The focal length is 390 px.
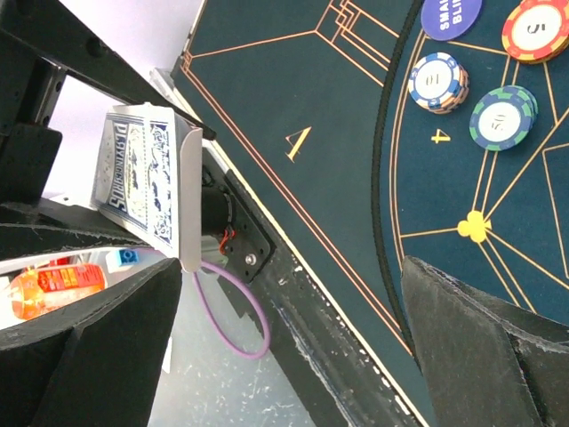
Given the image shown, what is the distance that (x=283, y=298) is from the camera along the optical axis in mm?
448

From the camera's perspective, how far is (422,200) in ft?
1.061

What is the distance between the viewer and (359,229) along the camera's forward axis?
0.373 metres

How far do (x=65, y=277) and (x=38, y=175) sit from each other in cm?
62.7

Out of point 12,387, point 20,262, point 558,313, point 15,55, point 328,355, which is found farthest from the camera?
point 328,355

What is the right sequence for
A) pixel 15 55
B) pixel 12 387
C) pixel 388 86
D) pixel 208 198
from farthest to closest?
pixel 208 198, pixel 388 86, pixel 15 55, pixel 12 387

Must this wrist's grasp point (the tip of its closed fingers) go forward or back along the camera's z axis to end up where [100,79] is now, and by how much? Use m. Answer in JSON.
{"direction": "forward", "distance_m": 0.021}

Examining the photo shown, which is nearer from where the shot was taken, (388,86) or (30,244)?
(30,244)

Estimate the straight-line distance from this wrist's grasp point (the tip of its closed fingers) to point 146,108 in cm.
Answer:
9.7

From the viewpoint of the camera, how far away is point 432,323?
4.35 inches

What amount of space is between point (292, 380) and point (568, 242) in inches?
12.22

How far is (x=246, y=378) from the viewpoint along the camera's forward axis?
49.4 cm

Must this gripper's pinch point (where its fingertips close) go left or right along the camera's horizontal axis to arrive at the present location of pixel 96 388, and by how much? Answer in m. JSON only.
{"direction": "left", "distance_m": 0.044}

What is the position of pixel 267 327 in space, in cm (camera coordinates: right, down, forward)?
(-2.0, 13.5, 45.4)

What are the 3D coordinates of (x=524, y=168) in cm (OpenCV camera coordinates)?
(17.0, -3.2, 26.9)

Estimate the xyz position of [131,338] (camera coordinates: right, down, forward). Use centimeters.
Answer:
(-4.2, 3.5, 10.7)

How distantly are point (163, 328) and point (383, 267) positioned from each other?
25.7 centimetres

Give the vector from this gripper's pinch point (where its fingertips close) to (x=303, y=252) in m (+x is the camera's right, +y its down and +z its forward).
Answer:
(0.020, 0.015, 0.278)

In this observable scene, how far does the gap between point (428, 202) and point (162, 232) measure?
0.230 metres

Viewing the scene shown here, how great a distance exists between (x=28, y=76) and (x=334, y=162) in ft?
0.906

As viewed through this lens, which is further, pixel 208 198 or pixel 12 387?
pixel 208 198

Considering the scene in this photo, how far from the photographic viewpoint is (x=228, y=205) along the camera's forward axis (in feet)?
1.614

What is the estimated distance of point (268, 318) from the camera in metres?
0.462

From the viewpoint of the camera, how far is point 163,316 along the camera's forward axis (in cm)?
13.2

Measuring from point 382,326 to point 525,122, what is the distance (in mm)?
208

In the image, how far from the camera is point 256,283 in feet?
1.564

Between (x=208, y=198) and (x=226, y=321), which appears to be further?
(x=226, y=321)
